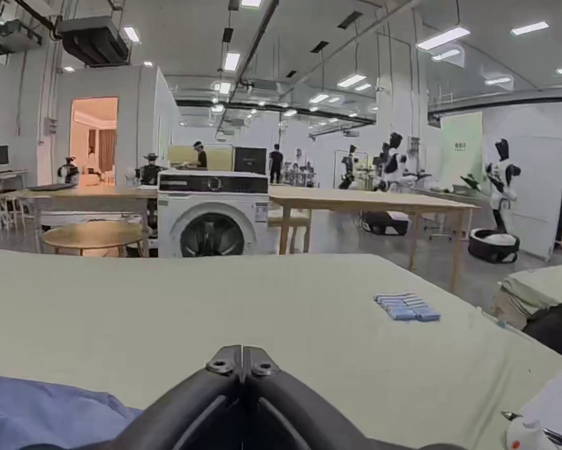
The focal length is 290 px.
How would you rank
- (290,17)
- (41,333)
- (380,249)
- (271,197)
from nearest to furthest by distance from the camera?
(41,333), (271,197), (380,249), (290,17)

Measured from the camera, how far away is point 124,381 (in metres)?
0.355

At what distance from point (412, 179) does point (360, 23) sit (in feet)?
18.106

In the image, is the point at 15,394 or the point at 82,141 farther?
the point at 82,141

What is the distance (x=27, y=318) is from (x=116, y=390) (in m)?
0.310

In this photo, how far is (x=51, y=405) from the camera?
0.255 metres

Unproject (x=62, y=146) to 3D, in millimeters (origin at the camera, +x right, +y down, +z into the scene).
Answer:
(-4715, -1742, 4987)

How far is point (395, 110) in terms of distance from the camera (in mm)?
6090

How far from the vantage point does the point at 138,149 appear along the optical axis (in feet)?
18.213

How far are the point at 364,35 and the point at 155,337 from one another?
288.18 inches

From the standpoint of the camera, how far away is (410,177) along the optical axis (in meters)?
4.092

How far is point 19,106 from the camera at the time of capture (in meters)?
3.903

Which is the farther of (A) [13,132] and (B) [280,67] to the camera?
(B) [280,67]

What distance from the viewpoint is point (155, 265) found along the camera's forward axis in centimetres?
87.6

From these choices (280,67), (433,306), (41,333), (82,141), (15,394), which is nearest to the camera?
(15,394)

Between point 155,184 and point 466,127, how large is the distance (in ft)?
15.822

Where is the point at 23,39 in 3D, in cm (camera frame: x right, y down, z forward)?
(-461.3, -348.7, 316.0)

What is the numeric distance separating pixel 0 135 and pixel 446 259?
7717 millimetres

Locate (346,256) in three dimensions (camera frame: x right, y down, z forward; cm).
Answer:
(26.3, 12.4, 115.7)

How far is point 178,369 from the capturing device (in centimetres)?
41.1

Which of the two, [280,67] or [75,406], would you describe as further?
[280,67]

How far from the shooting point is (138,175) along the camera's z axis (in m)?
2.627

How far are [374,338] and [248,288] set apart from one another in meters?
0.359
